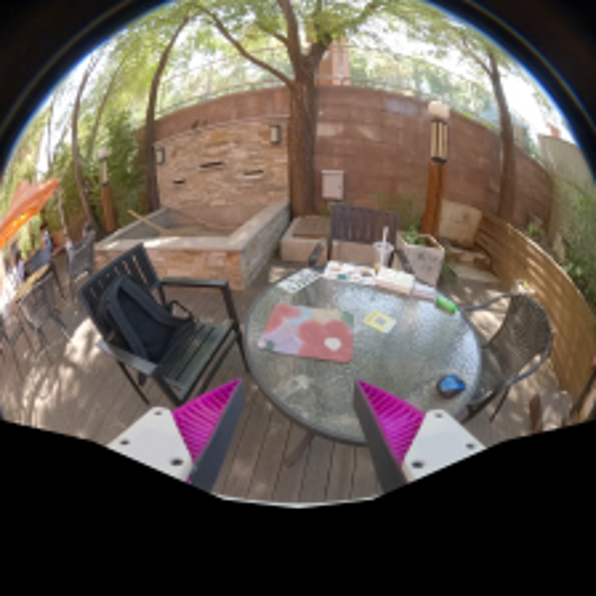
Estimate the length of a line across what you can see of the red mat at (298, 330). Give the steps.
Actual span: about 26.6 cm
Edge pixels: (263, 327), (353, 337)
Span in the image = sqrt((353 - 263)^2 + (337 - 327)^2) = 91 px
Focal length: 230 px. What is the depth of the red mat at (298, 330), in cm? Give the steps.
Depth = focal length * actual span / span in the image = 230 * 26.6 / 91 = 67.2 cm
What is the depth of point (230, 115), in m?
2.728
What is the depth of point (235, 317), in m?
1.172
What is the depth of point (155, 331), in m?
0.959
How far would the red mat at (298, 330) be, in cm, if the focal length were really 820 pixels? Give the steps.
Depth = focal length * actual span / span in the image = 820 * 26.6 / 91 = 239.7 cm
